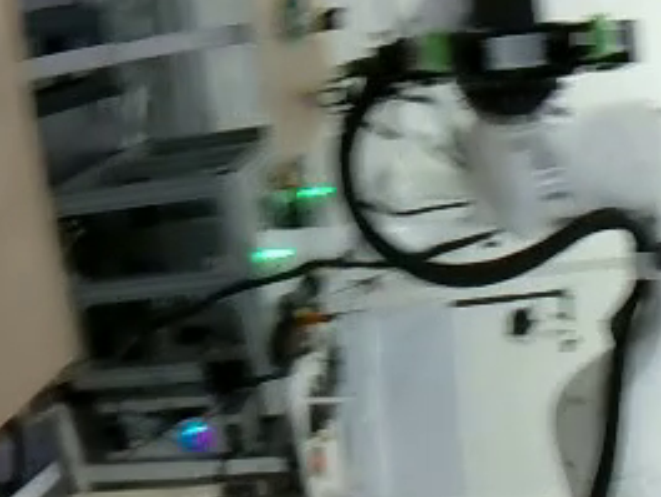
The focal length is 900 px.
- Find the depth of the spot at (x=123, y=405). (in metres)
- ~2.84m
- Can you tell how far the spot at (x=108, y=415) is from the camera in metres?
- ~2.88m
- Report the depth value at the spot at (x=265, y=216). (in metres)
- ~2.65m
